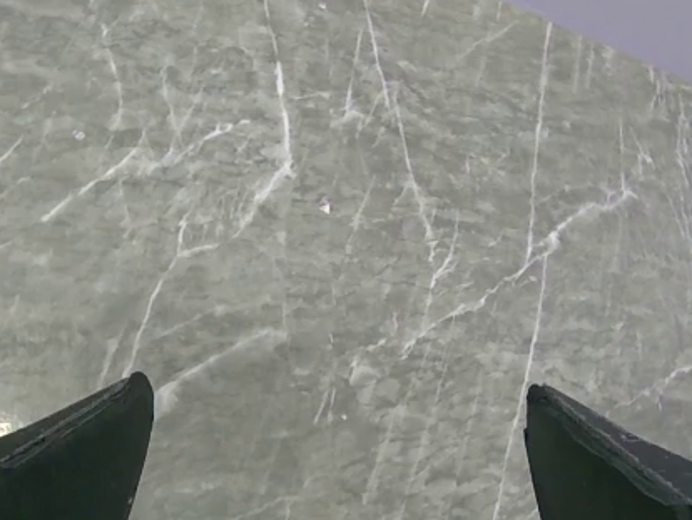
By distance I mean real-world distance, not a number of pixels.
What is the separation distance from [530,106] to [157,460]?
0.49 metres

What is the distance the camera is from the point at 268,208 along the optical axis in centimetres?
48.1

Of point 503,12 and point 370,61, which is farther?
point 503,12

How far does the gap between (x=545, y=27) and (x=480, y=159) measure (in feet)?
0.73

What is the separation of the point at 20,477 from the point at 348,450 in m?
0.36

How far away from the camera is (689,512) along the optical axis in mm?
75

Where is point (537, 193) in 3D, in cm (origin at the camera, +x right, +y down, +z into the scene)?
(18.1, -6.2, 62.1)

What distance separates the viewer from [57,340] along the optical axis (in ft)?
1.26

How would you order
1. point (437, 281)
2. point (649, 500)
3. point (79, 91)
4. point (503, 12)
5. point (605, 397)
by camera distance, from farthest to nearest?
point (503, 12)
point (605, 397)
point (437, 281)
point (79, 91)
point (649, 500)

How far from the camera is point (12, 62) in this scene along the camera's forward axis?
1.431 feet

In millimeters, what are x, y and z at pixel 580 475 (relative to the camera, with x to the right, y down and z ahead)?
(40, 37, 109)

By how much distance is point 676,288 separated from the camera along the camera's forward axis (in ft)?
2.19

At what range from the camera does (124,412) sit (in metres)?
0.13

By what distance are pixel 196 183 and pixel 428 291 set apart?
0.639 feet

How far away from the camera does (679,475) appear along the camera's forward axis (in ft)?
0.29

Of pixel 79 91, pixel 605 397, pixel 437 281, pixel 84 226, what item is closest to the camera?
pixel 84 226

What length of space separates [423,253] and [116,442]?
1.378 feet

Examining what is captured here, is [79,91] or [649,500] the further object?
[79,91]

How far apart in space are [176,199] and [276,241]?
0.07m

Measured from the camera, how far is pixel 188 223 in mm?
449

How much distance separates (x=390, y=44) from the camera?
603 mm

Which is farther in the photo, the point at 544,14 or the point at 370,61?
the point at 544,14

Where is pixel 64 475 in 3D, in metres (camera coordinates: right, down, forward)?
(-0.047, 0.036, 0.106)
